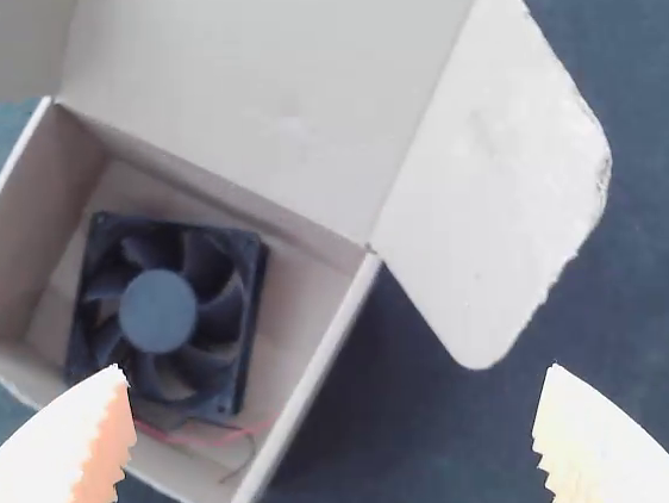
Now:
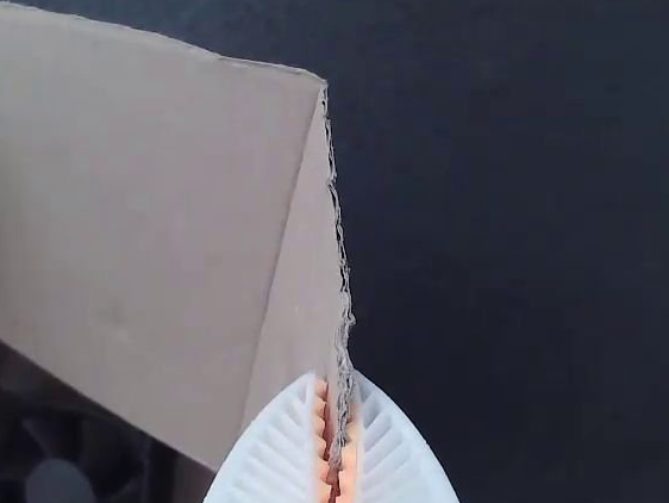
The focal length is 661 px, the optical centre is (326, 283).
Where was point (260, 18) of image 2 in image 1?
out of view
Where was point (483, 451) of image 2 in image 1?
hidden
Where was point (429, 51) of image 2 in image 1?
out of view
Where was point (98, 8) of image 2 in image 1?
out of view
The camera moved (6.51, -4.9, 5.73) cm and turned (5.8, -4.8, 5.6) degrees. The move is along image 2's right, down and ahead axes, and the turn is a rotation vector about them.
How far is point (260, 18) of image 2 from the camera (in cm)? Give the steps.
Match in image 1: out of view, so can't triangulate
Depth by eye ≈ 34.0 cm
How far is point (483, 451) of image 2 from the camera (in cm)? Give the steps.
Match in image 1: hidden, so can't triangulate
Depth by eye ≈ 27.3 cm
